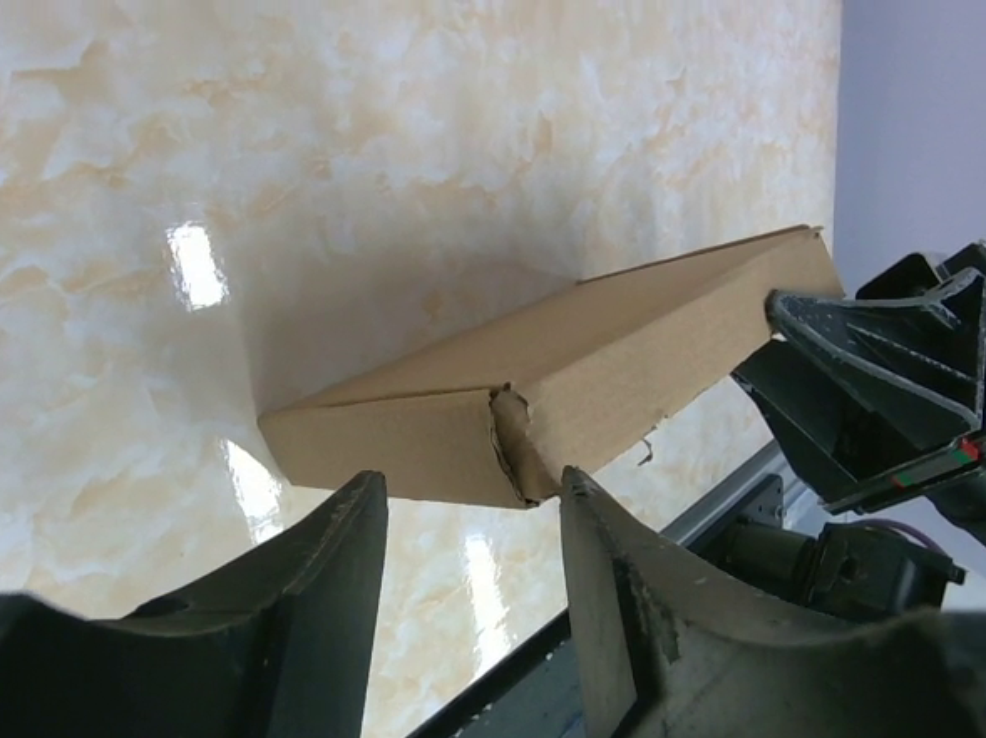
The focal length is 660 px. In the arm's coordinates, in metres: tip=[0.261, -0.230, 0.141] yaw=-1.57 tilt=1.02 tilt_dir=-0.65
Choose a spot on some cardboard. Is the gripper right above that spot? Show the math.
Cardboard: pixel (476, 419)
Going straight down, the gripper lands at: (230, 423)
Gap right in the image ≈ 0.010 m
Gap up in the image ≈ 0.014 m
Image right, in the arm's axes = (cos(yaw), sin(yaw)) = (cos(-1.57), sin(-1.57)) = (0.001, -1.000)
Image up, in the arm's axes = (-sin(yaw), cos(yaw)) = (1.000, 0.001)
Move = gap right × image right + gap up × image up = 0.010 × (0.001, -1.000) + 0.014 × (1.000, 0.001) = (0.014, -0.010) m
New position = tip + move = (0.261, -0.230) + (0.014, -0.010) = (0.275, -0.240) m
Length of the move = √(0.014² + (-0.010)²) = 0.017 m
Lined up (within 0.02 m)? 0.017 < 0.02, so yes
